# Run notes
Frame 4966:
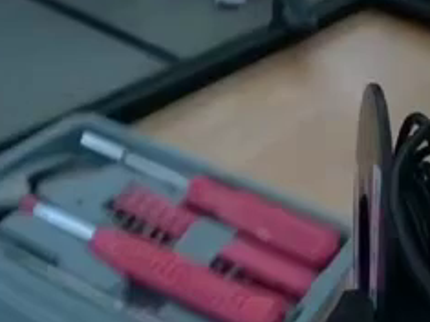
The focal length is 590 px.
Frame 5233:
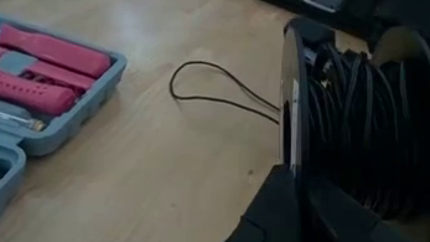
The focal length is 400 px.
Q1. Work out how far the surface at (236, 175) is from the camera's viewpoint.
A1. Estimated at 298 mm.

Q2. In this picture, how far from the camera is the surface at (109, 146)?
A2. Its depth is about 298 mm.

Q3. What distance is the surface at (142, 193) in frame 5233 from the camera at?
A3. That's 270 mm.

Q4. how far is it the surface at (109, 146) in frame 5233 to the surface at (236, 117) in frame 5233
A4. Roughly 112 mm in a straight line.

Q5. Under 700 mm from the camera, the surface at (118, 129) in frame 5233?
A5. yes

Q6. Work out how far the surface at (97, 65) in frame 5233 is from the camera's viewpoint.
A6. Depth: 333 mm.

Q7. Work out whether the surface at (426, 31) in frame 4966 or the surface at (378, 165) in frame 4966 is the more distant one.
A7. That would be the surface at (426, 31) in frame 4966.

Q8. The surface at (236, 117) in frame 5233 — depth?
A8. Depth: 355 mm.

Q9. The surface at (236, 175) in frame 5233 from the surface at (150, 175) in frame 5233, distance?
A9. Straight line: 61 mm.

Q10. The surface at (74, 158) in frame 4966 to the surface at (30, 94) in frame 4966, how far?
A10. Just about 1753 mm.

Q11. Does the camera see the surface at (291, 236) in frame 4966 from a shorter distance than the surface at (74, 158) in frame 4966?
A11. yes

